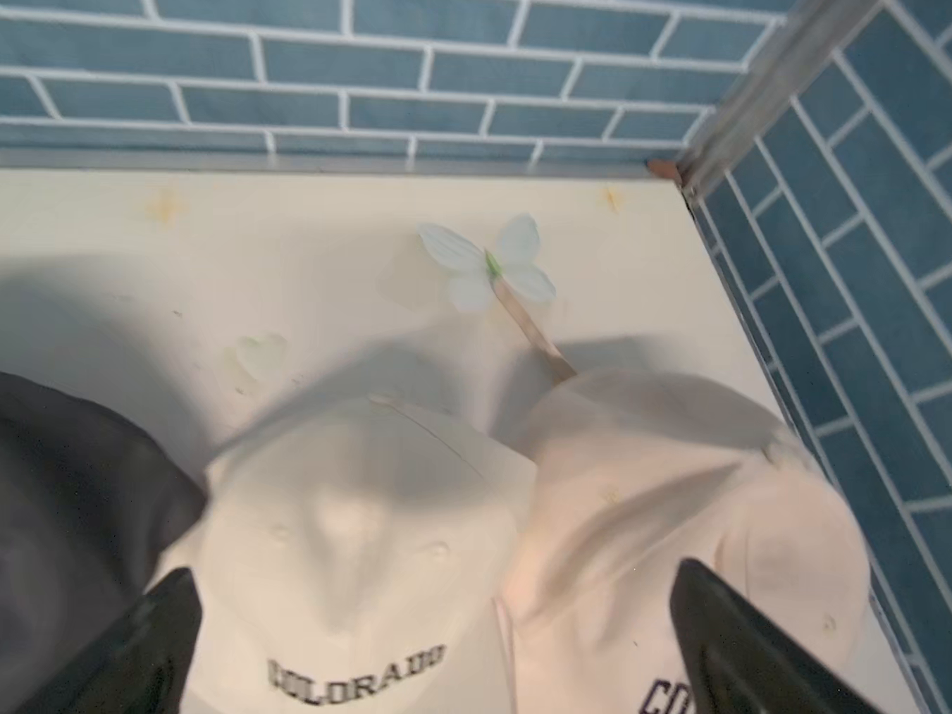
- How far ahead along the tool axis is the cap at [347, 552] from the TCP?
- 73mm forward.
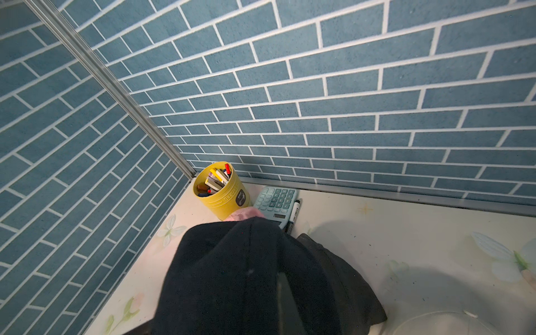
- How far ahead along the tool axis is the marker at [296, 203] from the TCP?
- 381mm forward.
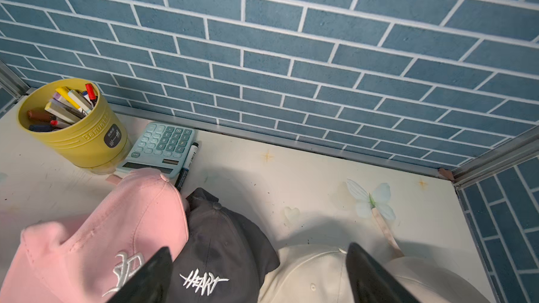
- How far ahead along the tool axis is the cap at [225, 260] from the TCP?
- 127mm forward.
